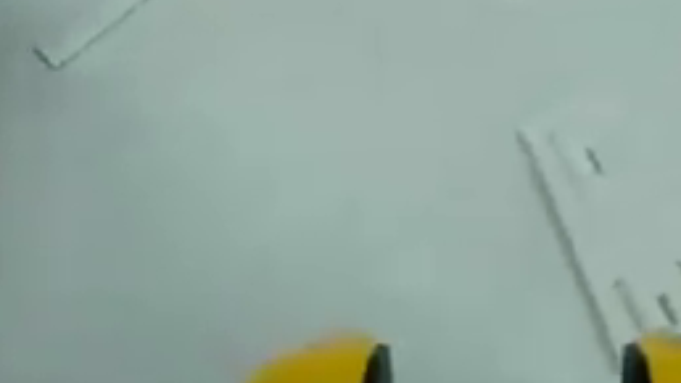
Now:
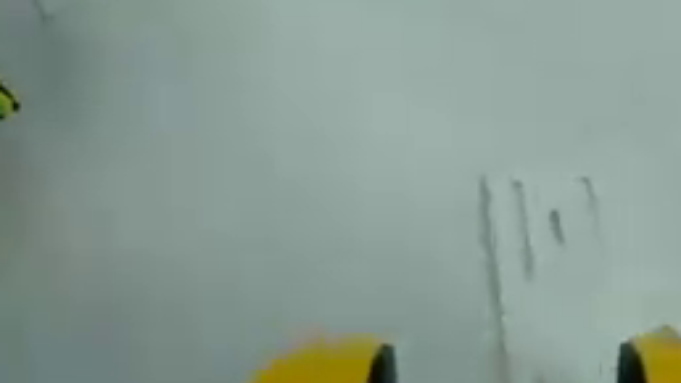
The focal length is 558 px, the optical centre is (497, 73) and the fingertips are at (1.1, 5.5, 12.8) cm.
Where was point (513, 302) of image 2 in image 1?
[570, 222]
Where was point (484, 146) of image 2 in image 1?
[511, 112]
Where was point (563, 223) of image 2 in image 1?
[598, 159]
